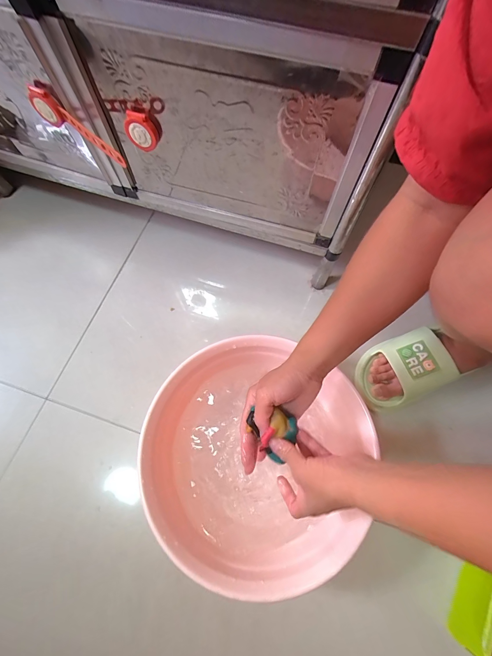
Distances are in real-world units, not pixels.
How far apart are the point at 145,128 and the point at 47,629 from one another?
70.7 centimetres

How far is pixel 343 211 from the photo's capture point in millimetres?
406

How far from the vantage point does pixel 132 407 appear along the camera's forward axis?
517 millimetres

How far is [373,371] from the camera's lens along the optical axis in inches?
20.12

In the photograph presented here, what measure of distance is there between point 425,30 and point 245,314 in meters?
0.44

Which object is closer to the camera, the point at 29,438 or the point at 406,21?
the point at 406,21

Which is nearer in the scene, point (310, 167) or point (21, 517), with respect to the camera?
point (310, 167)

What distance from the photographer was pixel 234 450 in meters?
0.45

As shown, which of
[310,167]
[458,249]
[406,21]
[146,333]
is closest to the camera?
[458,249]

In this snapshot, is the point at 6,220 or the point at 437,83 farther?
the point at 6,220

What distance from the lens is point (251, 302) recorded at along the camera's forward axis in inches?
23.44

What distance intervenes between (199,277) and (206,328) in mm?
112

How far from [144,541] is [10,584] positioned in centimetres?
19.8

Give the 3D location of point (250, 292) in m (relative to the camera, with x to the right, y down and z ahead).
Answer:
(0.010, -0.074, 0.602)

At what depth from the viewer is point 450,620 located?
402mm

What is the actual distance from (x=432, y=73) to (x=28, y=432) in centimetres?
69.4

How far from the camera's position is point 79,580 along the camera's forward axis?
438 millimetres

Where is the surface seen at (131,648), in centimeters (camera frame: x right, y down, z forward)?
(-15.9, 44.4, 40.1)

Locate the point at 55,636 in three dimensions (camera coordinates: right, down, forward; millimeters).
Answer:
(-269, 435, 407)

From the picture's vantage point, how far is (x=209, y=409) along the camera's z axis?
490 millimetres

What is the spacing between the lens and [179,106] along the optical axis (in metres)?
0.35

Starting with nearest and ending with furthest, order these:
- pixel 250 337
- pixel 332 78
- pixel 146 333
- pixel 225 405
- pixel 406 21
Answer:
1. pixel 406 21
2. pixel 332 78
3. pixel 250 337
4. pixel 225 405
5. pixel 146 333

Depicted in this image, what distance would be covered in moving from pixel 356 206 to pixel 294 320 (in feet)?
0.81
